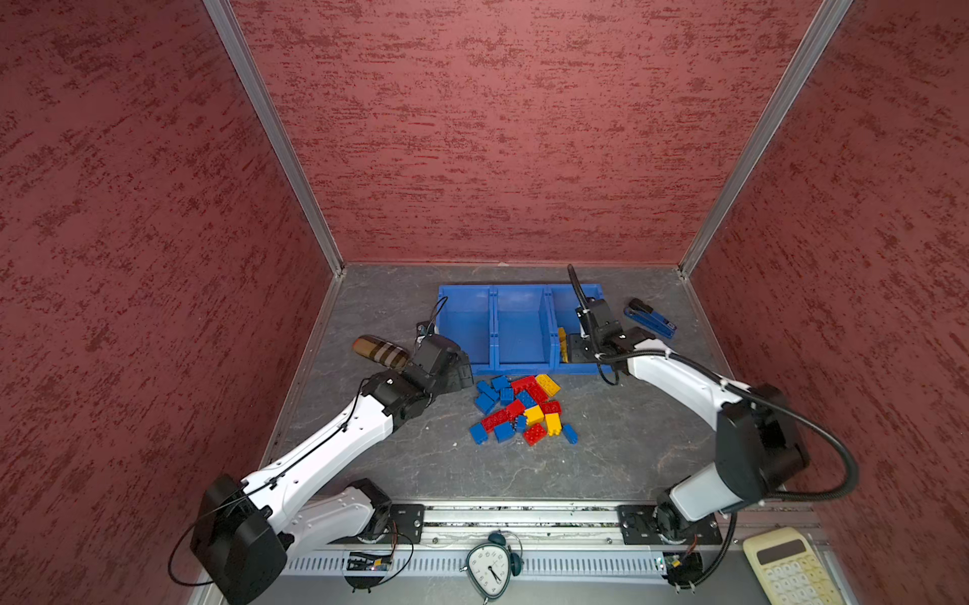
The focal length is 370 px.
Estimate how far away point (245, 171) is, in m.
0.821
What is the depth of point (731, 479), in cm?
48.3
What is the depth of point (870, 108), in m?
0.663
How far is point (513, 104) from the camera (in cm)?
85.4
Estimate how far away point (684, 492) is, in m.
0.627
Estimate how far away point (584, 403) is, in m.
0.937
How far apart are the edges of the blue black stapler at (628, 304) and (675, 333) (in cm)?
15.0
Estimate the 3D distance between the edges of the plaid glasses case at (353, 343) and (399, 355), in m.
0.140
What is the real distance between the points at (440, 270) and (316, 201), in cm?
42.2
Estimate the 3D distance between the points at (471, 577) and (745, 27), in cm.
119.6
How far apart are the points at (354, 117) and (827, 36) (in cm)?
102.8
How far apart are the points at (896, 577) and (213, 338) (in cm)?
130.6
